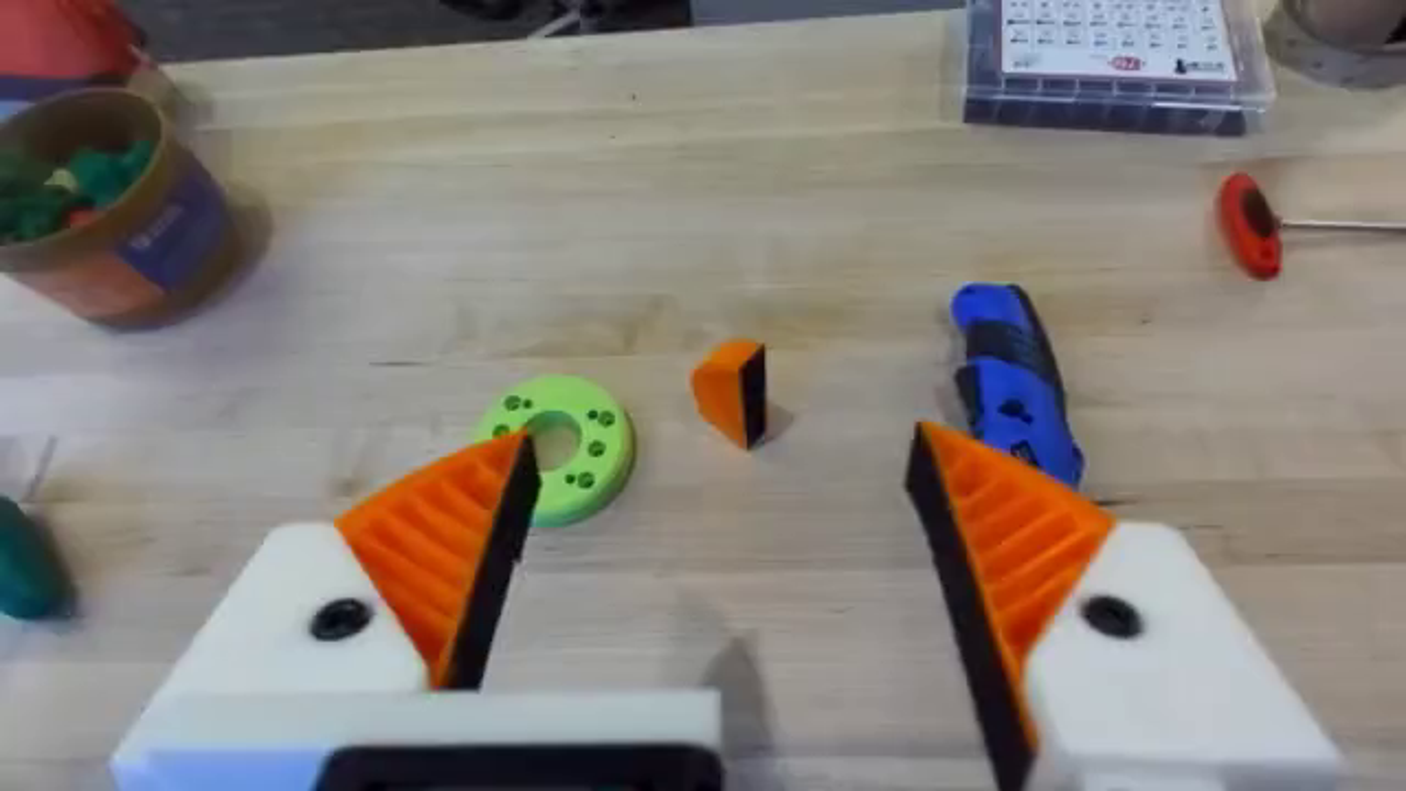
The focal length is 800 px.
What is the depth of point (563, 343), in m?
0.508
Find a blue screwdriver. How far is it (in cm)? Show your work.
Pixel: (1011, 400)
Endpoints: (961, 401), (1059, 374)
Size in the image = sqrt((1059 - 961)**2 + (401 - 374)**2) = 102 px
Physical size ~ 5.2 cm
Depth = focal length * physical size / size in the image = 800 * 5.2 / 102 = 40.8 cm
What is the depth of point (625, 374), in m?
0.492
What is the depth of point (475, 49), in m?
0.667
